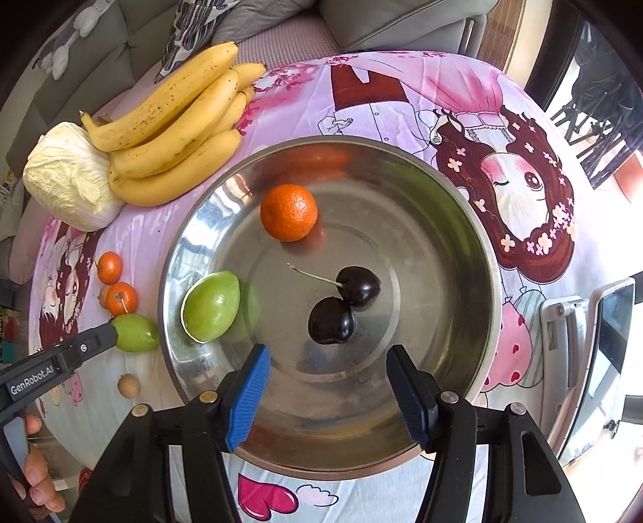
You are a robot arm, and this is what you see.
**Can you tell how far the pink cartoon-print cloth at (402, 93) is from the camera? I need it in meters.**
About 0.203 meters

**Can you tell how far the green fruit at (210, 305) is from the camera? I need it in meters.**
About 0.150 meters

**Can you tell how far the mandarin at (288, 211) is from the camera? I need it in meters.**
About 0.151 meters

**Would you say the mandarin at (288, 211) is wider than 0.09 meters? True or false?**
False

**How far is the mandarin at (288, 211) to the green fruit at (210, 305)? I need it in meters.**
About 0.080 meters

